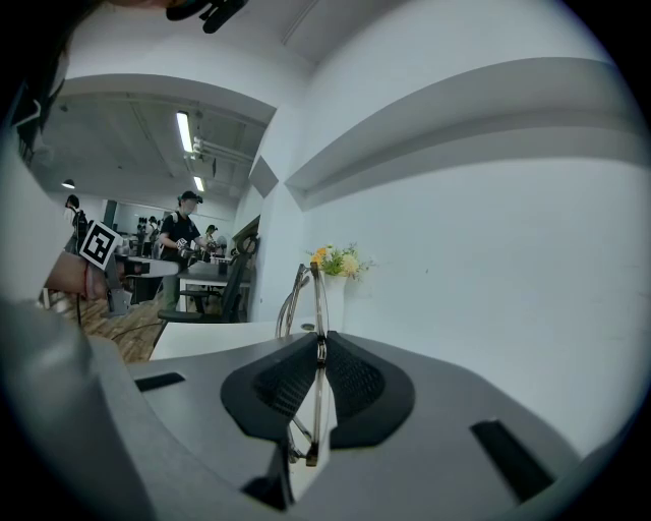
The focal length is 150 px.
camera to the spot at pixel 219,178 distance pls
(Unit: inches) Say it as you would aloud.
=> one hundred forty-four inches
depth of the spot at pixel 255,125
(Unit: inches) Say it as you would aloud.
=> eighty inches
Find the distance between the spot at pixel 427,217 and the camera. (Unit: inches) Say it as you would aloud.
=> fifteen inches
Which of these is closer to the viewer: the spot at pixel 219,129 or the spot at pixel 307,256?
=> the spot at pixel 307,256
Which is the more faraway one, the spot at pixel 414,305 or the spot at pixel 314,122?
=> the spot at pixel 314,122
